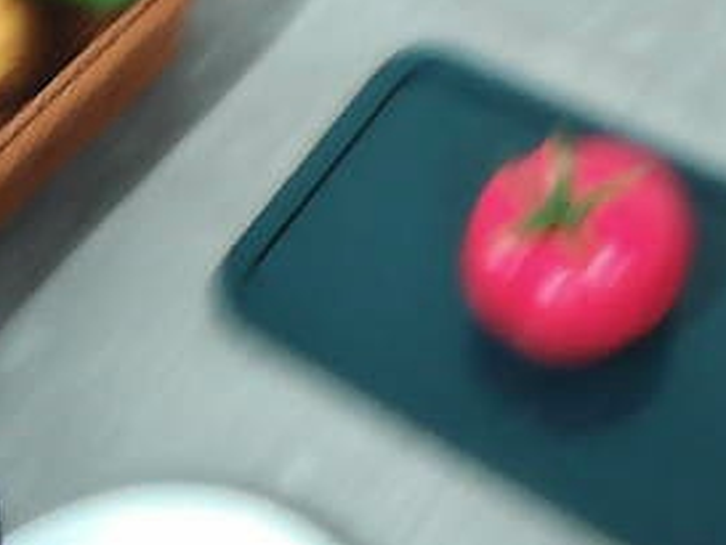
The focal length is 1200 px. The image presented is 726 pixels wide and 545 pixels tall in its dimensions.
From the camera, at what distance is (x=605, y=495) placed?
425 millimetres

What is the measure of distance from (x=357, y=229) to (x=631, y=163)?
0.408 feet

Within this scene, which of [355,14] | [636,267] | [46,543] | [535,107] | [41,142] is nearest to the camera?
[636,267]

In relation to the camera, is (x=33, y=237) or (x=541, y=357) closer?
(x=541, y=357)

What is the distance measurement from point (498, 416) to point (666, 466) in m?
0.063

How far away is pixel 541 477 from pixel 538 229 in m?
0.091

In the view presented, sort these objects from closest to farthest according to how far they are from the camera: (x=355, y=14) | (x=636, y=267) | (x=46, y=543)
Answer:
(x=636, y=267) < (x=46, y=543) < (x=355, y=14)

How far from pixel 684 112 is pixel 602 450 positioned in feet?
0.523

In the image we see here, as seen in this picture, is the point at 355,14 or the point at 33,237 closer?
the point at 33,237

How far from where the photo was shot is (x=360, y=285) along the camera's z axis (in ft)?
1.571

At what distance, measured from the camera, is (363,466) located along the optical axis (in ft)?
1.465

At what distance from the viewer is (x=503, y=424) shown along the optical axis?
443 millimetres

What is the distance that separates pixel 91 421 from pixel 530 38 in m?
0.250

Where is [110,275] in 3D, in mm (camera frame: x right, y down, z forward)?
(-103, 1, 501)

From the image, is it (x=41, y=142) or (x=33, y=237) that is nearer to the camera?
(x=41, y=142)

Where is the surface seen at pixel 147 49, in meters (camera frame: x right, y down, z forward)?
(-0.092, -0.096, 0.515)

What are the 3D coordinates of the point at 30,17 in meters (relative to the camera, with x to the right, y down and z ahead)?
(-0.142, -0.110, 0.522)

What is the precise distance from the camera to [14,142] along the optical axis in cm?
46.5

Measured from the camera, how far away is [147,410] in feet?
1.537

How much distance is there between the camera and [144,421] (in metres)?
0.467

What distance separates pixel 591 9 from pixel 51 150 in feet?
0.805

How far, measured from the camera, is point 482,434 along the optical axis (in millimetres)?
441

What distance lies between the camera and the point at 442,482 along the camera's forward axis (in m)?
0.440
